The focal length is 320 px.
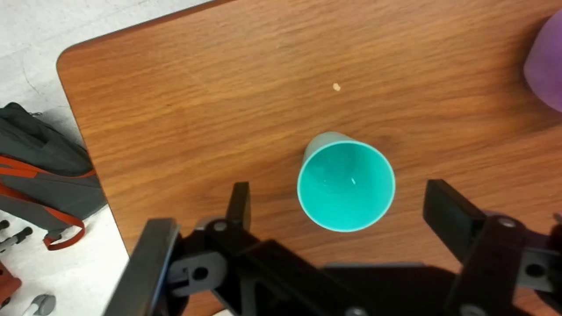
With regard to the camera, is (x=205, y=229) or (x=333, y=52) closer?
(x=205, y=229)

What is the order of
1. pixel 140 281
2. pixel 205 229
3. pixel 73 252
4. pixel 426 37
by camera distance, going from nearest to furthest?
1. pixel 140 281
2. pixel 205 229
3. pixel 426 37
4. pixel 73 252

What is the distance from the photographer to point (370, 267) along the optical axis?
0.10 m

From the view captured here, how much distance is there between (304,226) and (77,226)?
1061mm

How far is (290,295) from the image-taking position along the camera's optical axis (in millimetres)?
78

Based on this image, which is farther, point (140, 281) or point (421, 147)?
point (421, 147)

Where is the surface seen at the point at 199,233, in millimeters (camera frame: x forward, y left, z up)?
(116, 29, -27)

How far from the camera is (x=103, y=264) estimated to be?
3.799 feet

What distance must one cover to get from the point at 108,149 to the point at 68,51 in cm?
7.5

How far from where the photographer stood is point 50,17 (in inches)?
38.32

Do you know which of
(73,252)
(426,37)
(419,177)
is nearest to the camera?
(426,37)

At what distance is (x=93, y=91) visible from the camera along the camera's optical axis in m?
0.24

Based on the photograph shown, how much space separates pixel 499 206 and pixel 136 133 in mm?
274

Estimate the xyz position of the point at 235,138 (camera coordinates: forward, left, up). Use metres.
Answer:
(0.238, 0.034, 0.015)

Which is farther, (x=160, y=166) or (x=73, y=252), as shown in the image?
(x=73, y=252)

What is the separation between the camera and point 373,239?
0.25 metres

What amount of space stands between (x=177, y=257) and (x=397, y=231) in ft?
0.62

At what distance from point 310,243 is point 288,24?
0.533 ft

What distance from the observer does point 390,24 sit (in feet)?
0.70

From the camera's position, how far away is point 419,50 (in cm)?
21.7

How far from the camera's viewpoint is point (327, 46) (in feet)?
0.72

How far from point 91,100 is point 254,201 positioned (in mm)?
142

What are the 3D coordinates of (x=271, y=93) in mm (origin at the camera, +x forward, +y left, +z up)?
(229, 7, 47)
